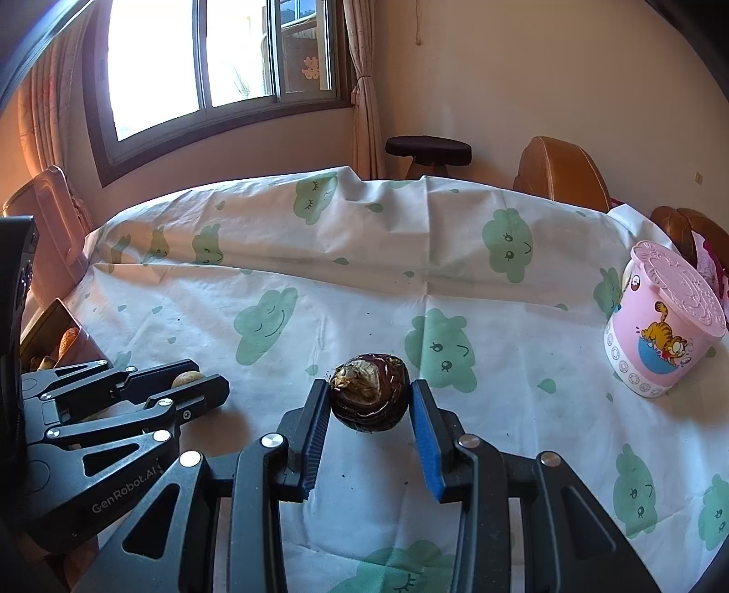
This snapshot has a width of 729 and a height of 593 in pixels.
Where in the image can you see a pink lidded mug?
(661, 329)

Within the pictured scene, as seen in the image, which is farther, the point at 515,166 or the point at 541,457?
the point at 515,166

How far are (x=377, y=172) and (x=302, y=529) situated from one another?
2.328 meters

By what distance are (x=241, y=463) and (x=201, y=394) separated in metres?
0.082

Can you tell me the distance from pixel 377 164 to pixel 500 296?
7.138ft

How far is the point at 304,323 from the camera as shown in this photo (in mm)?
187

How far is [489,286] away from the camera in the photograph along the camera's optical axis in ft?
0.666

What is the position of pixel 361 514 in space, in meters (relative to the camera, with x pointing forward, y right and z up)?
(0.101, -0.003, -0.089)

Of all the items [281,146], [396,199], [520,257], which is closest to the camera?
[520,257]

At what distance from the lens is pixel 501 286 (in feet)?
0.660

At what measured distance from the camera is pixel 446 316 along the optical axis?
0.191 meters

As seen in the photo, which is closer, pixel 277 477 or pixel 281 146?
pixel 277 477

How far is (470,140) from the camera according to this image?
1775mm

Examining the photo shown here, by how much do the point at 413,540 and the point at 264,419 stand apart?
0.324 ft

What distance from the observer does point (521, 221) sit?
200mm

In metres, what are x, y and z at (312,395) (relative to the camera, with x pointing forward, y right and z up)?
(0.105, -0.022, -0.032)

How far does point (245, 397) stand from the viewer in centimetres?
14.9

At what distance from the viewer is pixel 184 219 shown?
0.844 ft
